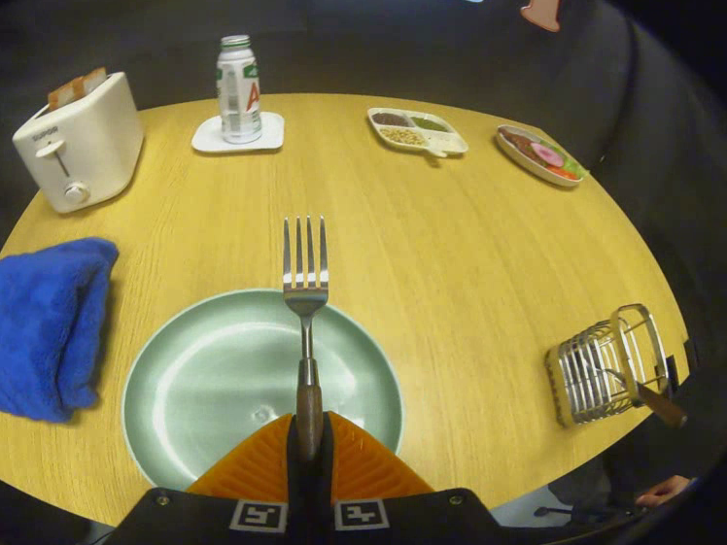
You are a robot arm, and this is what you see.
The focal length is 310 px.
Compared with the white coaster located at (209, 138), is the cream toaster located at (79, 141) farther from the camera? Nope.
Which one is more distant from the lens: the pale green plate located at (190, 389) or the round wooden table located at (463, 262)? round wooden table
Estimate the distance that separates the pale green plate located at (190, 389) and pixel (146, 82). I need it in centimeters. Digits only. 66.2
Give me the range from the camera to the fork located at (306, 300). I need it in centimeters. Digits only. 14.9
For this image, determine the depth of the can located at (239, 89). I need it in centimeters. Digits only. 31.2
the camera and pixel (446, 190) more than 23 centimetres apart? Yep.
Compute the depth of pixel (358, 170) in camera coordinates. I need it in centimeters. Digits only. 40.6
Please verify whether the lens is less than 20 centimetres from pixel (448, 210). Nope.
